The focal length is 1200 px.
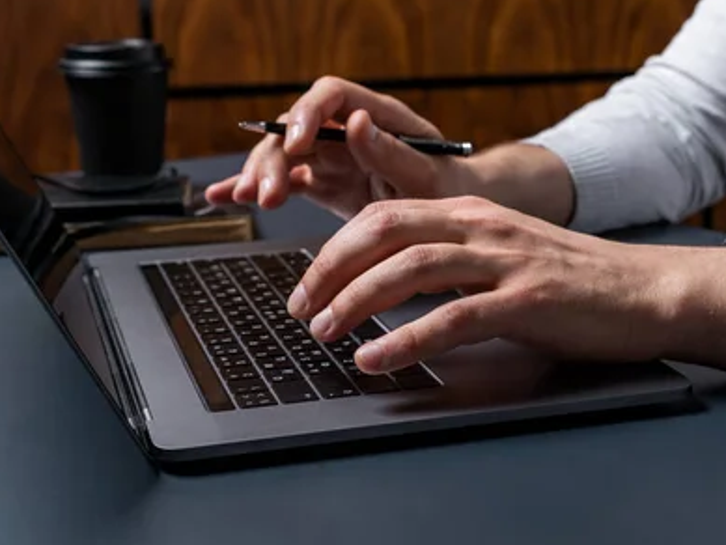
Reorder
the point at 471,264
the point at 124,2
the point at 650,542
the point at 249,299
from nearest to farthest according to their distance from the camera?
1. the point at 650,542
2. the point at 471,264
3. the point at 249,299
4. the point at 124,2

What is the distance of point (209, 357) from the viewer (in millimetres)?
721

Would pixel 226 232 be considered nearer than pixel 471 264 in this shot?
No

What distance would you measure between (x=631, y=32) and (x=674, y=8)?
10 cm

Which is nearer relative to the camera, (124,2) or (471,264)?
(471,264)

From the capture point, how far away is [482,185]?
3.45ft

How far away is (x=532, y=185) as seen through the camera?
1084 mm

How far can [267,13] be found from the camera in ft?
6.70

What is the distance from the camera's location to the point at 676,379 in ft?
2.22

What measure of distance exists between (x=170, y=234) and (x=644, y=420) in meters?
0.54

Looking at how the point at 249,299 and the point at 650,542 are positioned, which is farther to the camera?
the point at 249,299

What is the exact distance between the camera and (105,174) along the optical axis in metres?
1.22

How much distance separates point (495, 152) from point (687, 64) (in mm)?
275

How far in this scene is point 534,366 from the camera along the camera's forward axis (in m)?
0.70

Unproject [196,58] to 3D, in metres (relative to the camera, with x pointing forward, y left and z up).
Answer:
(2.03, 0.28, 0.36)

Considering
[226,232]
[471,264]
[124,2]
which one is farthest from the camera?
[124,2]

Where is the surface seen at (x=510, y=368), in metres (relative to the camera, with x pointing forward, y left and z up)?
(0.70, -0.09, -0.06)

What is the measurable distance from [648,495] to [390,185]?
1.59 feet

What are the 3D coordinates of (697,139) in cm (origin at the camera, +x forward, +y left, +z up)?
(121, -34, 14)

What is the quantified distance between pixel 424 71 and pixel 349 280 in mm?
1490

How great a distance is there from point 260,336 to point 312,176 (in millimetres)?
315

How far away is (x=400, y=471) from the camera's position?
0.60 metres

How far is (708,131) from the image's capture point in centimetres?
122
